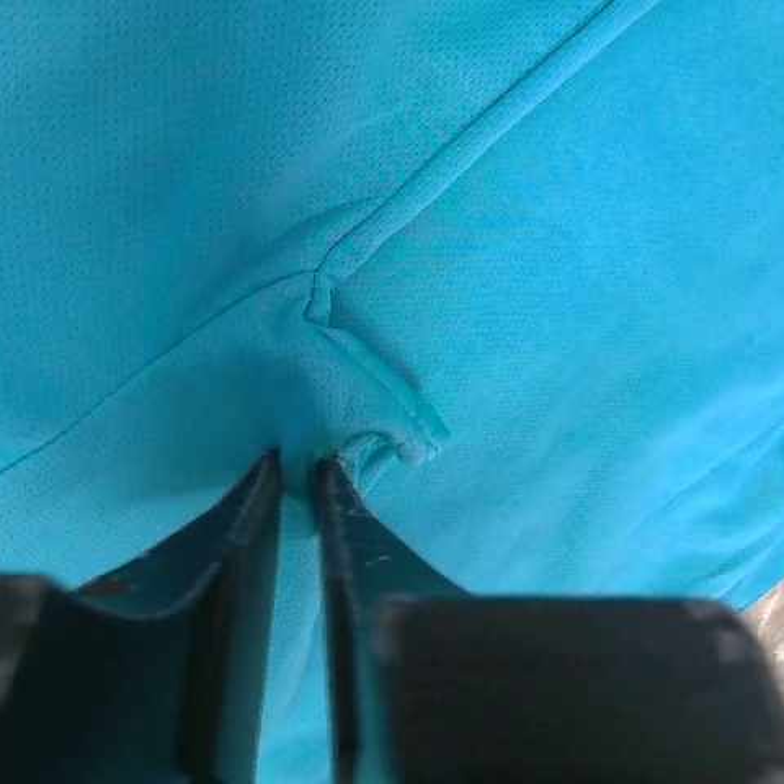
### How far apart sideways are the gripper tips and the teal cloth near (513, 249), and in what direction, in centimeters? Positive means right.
+5.1

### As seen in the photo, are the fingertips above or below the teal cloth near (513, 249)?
below

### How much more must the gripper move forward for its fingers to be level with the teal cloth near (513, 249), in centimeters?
4.3

